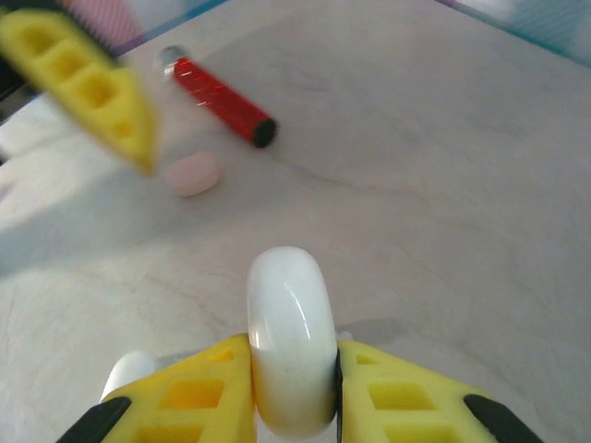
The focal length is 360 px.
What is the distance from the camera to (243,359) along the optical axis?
79mm

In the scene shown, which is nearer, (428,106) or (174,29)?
(428,106)

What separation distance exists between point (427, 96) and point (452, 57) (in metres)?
0.08

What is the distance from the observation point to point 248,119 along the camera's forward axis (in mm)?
408

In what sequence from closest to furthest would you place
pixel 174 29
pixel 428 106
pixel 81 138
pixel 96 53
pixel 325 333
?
pixel 325 333 < pixel 96 53 < pixel 428 106 < pixel 81 138 < pixel 174 29

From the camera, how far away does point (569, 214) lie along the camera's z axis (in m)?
0.32

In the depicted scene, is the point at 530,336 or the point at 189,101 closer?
the point at 530,336

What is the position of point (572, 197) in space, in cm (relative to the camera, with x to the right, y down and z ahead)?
(26.1, -2.4, 33.3)

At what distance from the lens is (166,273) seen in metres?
0.36

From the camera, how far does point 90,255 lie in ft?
1.28

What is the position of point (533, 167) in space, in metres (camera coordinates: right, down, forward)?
(0.240, -0.055, 0.356)

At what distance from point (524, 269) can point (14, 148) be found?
0.65 m

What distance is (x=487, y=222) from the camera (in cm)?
33.3

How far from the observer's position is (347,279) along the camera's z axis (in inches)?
12.87

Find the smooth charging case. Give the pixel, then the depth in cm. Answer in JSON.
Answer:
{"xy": [288, 341], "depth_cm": 7.7}

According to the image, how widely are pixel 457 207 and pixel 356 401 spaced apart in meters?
0.33

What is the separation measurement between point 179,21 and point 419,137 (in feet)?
1.73

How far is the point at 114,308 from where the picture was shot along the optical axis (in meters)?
0.35
